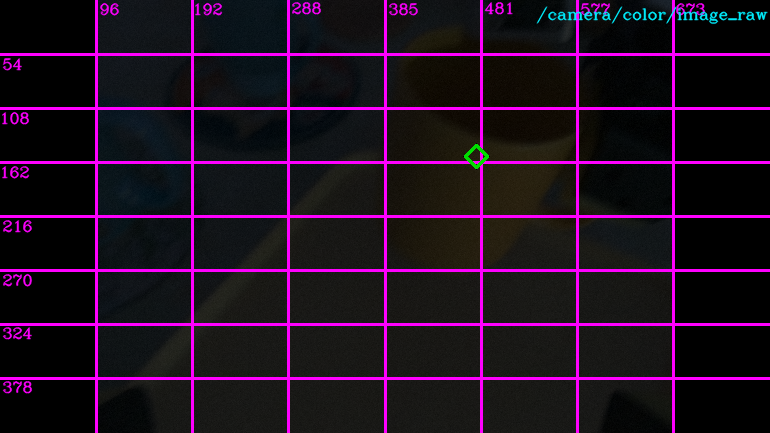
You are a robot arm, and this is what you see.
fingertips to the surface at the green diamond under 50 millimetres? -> No
